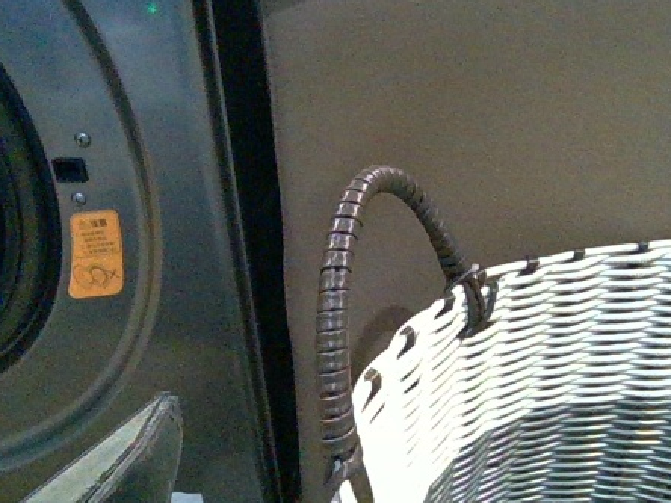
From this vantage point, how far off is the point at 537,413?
39.3cm, roughly.
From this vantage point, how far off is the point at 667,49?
31.9cm, roughly.
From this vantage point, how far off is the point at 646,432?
40.9cm, roughly.
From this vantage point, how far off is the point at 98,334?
43.2cm, roughly.
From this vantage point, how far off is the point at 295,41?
34.1cm, roughly.
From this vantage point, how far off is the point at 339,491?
19.6cm, roughly.
